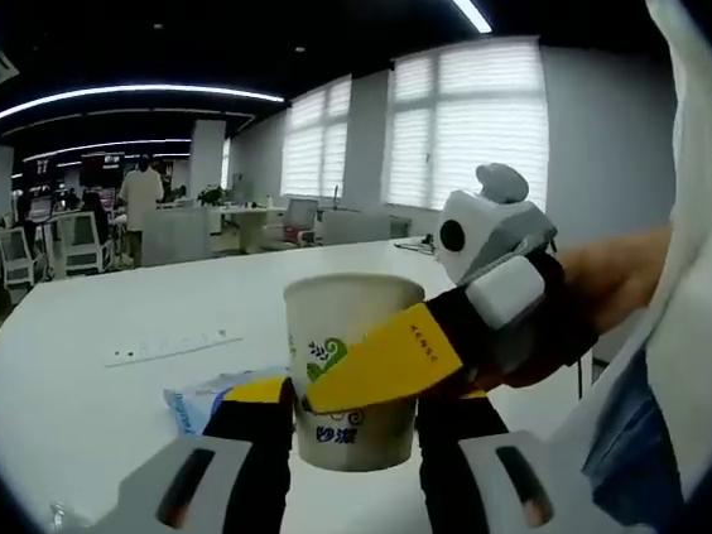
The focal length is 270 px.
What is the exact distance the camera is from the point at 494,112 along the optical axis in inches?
70.26

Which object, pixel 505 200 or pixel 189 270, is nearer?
pixel 505 200

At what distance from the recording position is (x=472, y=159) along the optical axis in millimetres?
2031

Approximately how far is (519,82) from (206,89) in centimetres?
405.9

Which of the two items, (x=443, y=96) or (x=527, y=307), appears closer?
(x=527, y=307)

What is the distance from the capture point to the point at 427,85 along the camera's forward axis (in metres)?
2.18

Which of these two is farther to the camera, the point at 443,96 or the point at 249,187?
the point at 249,187

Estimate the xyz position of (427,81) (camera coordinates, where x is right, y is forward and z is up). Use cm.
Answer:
(73.3, 216.5, 188.7)

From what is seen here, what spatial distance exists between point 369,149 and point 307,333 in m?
3.10

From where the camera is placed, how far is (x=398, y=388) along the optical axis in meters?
0.07

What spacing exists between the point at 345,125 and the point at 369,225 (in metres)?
2.12

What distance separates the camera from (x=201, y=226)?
139.2 cm

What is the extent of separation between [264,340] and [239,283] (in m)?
0.32

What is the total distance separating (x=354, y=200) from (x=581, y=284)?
10.310ft

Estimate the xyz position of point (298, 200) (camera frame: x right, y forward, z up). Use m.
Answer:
(-0.698, 3.114, 0.810)

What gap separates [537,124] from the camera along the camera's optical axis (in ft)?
5.04

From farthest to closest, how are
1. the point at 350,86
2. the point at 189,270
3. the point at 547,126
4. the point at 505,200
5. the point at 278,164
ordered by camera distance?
the point at 278,164 → the point at 350,86 → the point at 547,126 → the point at 189,270 → the point at 505,200

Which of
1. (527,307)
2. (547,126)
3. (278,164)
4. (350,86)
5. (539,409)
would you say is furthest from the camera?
(278,164)

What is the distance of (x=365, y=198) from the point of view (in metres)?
3.01

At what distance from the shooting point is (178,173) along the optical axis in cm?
466.9

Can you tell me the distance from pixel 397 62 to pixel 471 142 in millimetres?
1403

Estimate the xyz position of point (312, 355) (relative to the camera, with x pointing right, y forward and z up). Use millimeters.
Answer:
(-17, 98, -34)

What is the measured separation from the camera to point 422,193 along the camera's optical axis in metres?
2.47
